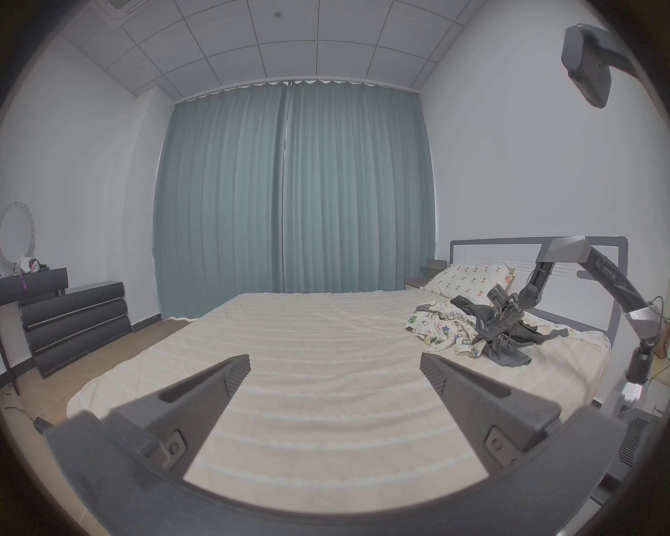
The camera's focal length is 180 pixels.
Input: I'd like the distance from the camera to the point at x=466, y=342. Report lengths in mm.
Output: About 540 millimetres.
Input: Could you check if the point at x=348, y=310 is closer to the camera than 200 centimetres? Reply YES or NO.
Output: YES.
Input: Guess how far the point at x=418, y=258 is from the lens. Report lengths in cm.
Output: About 193.5 centimetres.
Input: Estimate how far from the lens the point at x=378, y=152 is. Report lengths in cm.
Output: About 172.5 centimetres.
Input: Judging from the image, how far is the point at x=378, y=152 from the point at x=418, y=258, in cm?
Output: About 125.3 centimetres.
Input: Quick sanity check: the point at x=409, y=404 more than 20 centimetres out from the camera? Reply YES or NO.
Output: YES.
